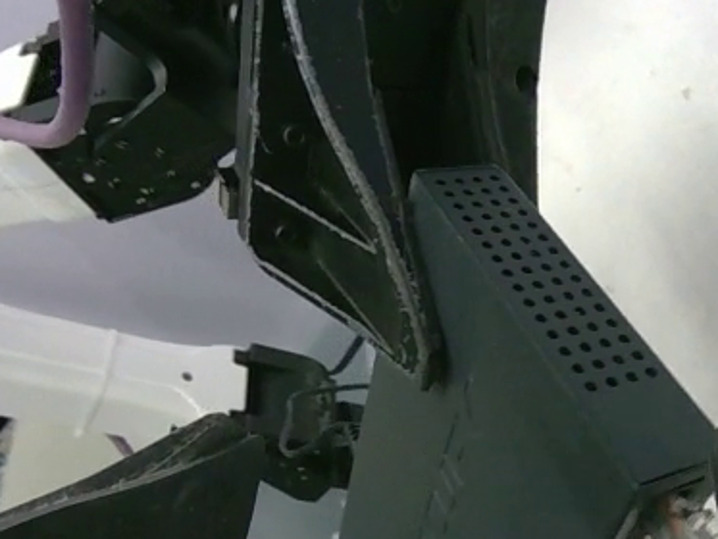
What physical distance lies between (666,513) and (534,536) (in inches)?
1.34

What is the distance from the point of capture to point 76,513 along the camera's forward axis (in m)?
0.099

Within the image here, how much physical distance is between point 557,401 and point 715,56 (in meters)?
0.359

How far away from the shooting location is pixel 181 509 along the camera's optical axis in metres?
0.119

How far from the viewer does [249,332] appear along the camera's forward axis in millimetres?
926

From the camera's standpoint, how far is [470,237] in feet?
0.610

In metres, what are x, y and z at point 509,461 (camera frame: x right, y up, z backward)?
(0.032, -0.041, -0.176)

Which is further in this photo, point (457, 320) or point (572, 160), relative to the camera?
point (572, 160)

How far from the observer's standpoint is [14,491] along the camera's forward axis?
2736 mm

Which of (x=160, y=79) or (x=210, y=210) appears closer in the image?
(x=160, y=79)

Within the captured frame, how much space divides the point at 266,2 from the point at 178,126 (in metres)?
0.116

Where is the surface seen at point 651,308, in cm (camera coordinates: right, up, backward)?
(15.8, -2.1, -43.4)

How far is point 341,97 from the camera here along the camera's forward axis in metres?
0.211

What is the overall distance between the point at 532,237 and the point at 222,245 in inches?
26.97

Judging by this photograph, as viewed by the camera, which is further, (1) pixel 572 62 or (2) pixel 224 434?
(1) pixel 572 62

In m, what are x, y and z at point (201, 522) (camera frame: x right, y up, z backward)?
(-0.023, -0.037, -0.126)

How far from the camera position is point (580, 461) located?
0.498ft

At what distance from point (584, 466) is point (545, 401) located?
0.052 ft

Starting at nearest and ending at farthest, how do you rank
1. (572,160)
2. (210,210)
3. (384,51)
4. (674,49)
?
(384,51) → (674,49) → (572,160) → (210,210)

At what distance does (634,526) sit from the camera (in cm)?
14.4

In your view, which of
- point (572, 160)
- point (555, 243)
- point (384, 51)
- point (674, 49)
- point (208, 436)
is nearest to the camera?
point (208, 436)

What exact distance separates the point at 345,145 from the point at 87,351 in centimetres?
36.0

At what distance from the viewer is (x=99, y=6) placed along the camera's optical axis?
298 mm
